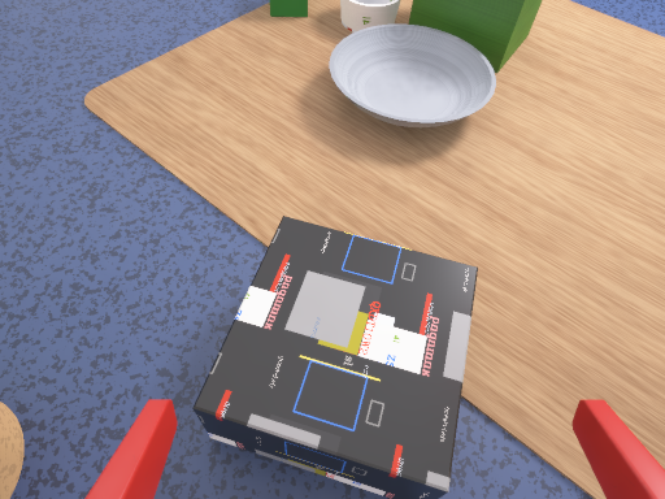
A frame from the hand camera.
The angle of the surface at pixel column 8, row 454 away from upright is 0 degrees.
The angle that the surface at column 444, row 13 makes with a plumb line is 0 degrees.
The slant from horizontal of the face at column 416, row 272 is 0 degrees.
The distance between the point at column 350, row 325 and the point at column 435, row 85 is 22.9 cm.
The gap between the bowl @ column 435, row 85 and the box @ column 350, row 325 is 10.8 cm.
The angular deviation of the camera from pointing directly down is 36 degrees.
